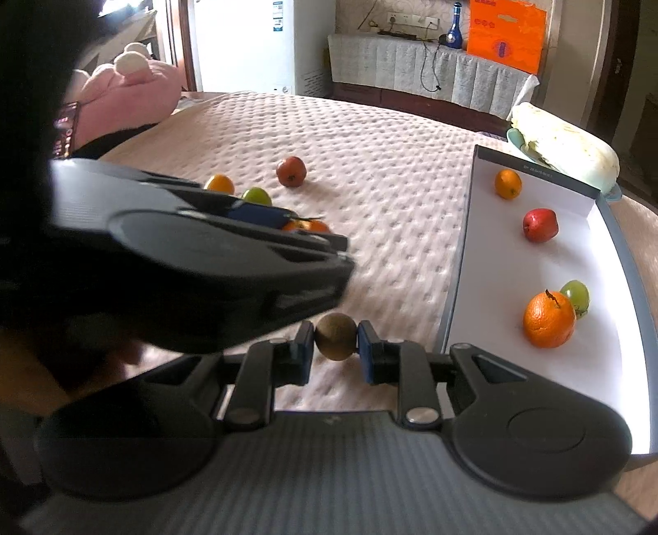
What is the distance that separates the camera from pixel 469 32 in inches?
46.64

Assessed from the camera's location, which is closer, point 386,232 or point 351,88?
point 386,232

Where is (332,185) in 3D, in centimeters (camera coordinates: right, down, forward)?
(-0.2, -6.9, 31.1)

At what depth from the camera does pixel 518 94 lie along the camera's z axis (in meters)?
1.243

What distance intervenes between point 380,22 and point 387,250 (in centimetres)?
216.6

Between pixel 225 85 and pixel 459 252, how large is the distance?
218.3cm

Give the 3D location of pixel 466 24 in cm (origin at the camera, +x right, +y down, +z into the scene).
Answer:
(81.5, -140.9, 136.1)

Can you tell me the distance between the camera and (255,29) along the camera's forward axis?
1449 millimetres

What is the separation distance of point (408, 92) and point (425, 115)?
171 millimetres

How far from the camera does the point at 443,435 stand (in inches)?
2.00

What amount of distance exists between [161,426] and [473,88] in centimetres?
180.0

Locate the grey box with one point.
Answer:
(461, 263)

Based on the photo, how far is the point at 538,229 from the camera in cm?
23.1

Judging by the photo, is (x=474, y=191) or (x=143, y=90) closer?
(x=474, y=191)

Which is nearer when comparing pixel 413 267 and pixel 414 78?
pixel 413 267

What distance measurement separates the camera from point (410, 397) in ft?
0.208

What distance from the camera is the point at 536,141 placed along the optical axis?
1.180ft

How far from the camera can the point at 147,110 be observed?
40.3 centimetres
